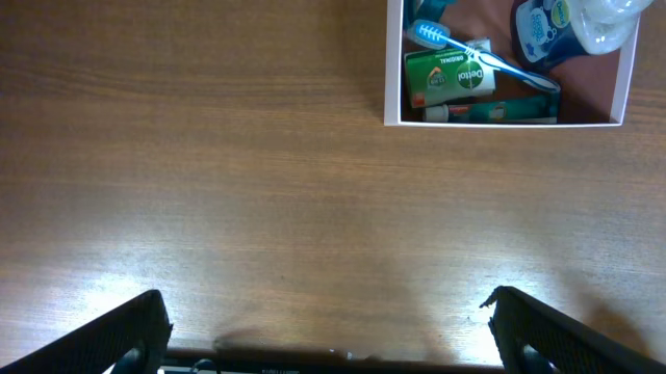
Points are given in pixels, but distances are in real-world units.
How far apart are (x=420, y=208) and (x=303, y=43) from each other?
0.23 m

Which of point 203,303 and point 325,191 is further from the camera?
point 203,303

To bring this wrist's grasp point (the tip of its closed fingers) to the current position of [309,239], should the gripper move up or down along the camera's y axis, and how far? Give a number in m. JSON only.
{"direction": "down", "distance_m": 0.028}

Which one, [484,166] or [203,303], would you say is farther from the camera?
[203,303]

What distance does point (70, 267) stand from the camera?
0.42 m

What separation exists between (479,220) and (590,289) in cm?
16.3

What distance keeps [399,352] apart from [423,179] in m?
0.22

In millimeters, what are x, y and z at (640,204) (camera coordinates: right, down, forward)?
(354, 19, 385)

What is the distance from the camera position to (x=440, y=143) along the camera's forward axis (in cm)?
38.2

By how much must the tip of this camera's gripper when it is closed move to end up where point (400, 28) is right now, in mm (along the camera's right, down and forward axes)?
(56, -166, 184)

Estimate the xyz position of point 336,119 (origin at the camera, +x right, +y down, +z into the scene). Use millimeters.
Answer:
(3, -76, 381)

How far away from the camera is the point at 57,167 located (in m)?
0.40

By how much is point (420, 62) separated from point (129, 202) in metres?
0.37

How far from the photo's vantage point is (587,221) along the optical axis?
0.39 metres

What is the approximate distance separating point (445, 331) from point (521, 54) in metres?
0.33

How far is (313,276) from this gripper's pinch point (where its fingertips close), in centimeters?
32.6

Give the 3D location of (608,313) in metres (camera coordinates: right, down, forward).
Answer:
(0.334, 0.153, 0.407)

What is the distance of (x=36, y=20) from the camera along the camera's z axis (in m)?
0.38

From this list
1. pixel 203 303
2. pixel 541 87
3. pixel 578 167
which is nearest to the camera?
pixel 541 87

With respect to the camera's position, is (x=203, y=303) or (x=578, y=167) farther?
(x=203, y=303)

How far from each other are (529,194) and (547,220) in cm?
3.9

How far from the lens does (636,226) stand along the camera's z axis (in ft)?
1.28

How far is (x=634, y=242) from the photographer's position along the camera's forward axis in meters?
0.39

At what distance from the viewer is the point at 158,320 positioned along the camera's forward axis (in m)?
0.09

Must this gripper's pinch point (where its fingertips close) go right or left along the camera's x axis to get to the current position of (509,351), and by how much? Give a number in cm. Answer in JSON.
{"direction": "right", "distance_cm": 4.6}

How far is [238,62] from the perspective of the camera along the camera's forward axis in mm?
375

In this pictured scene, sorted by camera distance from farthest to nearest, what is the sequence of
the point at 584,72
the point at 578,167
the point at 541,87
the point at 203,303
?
the point at 203,303, the point at 578,167, the point at 541,87, the point at 584,72
